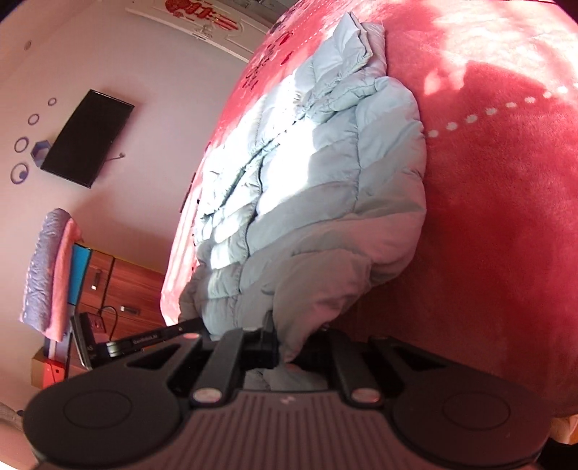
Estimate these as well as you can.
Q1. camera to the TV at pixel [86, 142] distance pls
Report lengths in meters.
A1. Depth: 1.242 meters.

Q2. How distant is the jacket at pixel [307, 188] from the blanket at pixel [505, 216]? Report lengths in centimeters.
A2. It comes to 17.3 centimeters.

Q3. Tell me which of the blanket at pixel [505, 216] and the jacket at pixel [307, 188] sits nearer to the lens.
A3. Looks like the blanket.

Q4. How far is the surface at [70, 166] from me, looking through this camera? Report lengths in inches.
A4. Close to 46.2 inches.

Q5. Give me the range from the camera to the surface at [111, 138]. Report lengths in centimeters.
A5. It's roughly 134.8 centimeters from the lens.

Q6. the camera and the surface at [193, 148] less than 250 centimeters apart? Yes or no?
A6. yes

